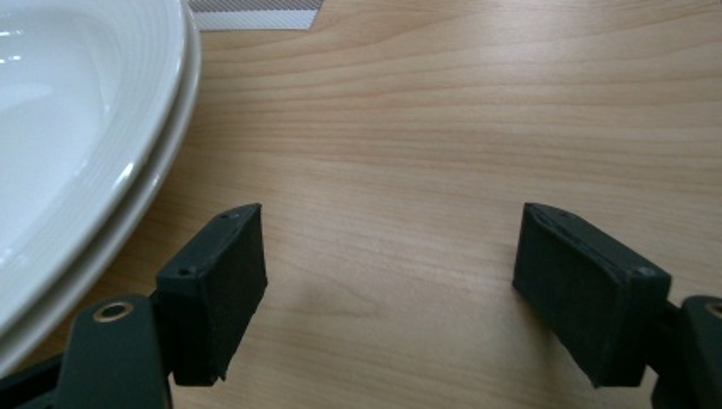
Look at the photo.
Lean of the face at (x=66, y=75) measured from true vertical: 56 degrees
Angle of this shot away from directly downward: 30 degrees
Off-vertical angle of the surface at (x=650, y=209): 90 degrees
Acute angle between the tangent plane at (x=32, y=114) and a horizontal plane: 12 degrees
